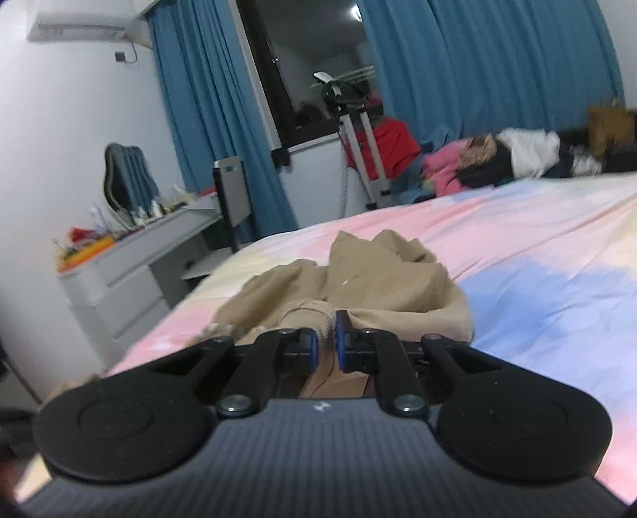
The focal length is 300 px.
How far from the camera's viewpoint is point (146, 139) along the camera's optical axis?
65.15 inches

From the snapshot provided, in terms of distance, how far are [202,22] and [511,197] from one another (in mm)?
2127

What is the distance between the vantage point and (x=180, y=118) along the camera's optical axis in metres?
1.83

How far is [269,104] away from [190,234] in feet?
3.41

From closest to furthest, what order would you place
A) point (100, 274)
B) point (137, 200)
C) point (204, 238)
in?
1. point (100, 274)
2. point (137, 200)
3. point (204, 238)

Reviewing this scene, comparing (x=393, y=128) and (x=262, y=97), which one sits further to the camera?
(x=262, y=97)

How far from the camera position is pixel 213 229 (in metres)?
2.05

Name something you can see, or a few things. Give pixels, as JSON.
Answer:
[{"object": "sweatshirt", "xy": [358, 291]}]

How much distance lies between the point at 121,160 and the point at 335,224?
1.53m

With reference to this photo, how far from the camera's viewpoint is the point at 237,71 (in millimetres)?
1614

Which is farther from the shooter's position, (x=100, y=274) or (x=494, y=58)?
(x=494, y=58)

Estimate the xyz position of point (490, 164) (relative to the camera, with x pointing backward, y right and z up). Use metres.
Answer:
(-1.104, 0.719, 0.364)

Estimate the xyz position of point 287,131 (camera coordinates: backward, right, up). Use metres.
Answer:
(-1.940, -0.253, 0.813)

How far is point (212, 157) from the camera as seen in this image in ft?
6.32

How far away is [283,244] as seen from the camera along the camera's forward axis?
70.9cm

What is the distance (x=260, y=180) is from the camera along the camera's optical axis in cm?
186.3

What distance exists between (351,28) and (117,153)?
166.7cm

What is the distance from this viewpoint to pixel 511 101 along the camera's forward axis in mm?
1303
